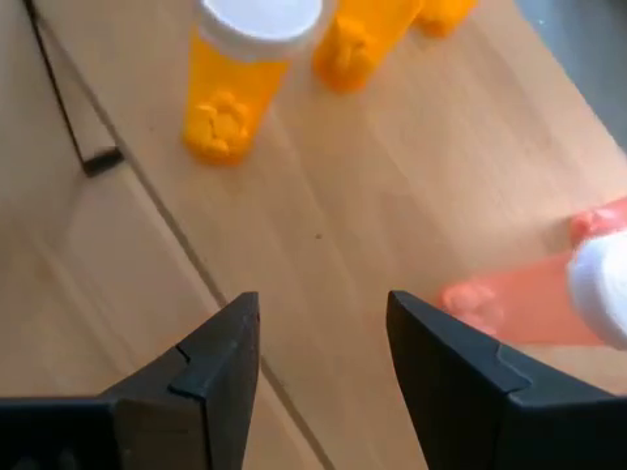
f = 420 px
Distance of the orange bottle located at column 237, row 78 from the lens? In m, please. No need to be exact.
Answer:
0.10
Would you say the surface at column 144, row 377 is behind the surface at column 93, row 114, depth-wise, from the camera's view?
Answer:
no
So which is further, the surface at column 89, row 278 or the surface at column 510, row 431?
Answer:
surface at column 89, row 278
How far do you reckon the surface at column 89, row 278 is from the orange bottle located at column 237, row 78? In m, please. No need to be exact.
Answer:
0.20
Say the depth of the surface at column 82, row 38. In m, please. No need to be exact.
Answer:
0.13
